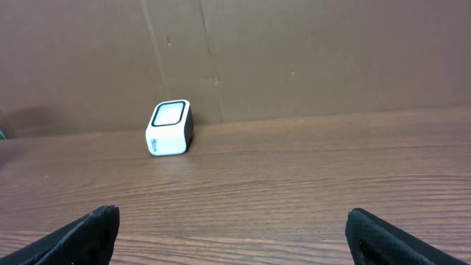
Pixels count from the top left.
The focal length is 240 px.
Report the distance the white barcode scanner lies ahead of the fingertips along the gripper's heading.
A: 817 mm
B: 185 mm
C: 88 mm
D: 389 mm
D
side-to-side offset of the white barcode scanner from fingertips
A: left 139 mm
B: right 139 mm
A
